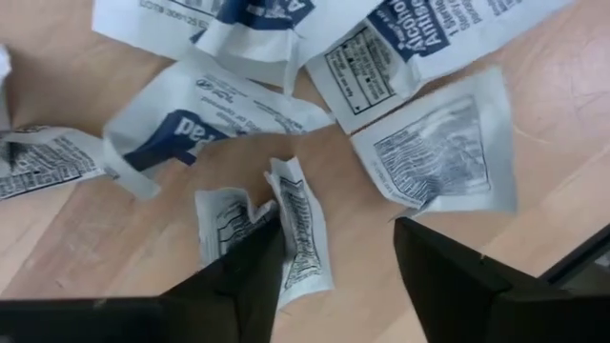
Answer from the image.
**If the picture were rotated 90 degrees clockwise, would the small white packet near (x=53, y=152) appear below or above the white printed packet near (x=437, y=33)? Format: JSON**
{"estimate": "above"}

**If a tool must reach the white paper packet near (x=435, y=151) from the side not facing the small white packet near (x=53, y=152), is that right or left, from the camera's view? Format: JSON**
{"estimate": "right"}

**Which of the small white packet near (x=53, y=152) or the white printed packet near (x=437, y=33) has the larger y coordinate if y increases upward in the image? Format: JSON**
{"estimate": "the white printed packet"}

